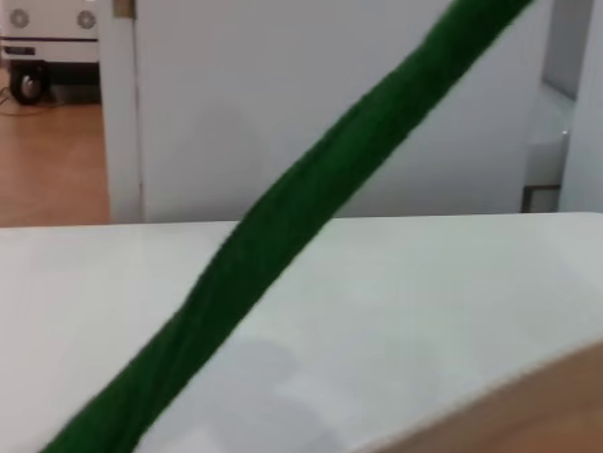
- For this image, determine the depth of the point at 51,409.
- 21.5 inches.
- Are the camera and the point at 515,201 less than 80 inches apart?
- Yes.
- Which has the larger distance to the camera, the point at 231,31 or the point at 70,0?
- The point at 70,0.
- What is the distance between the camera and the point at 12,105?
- 149.3 inches.
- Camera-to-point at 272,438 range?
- 20.3 inches.
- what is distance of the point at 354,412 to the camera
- 21.3 inches.
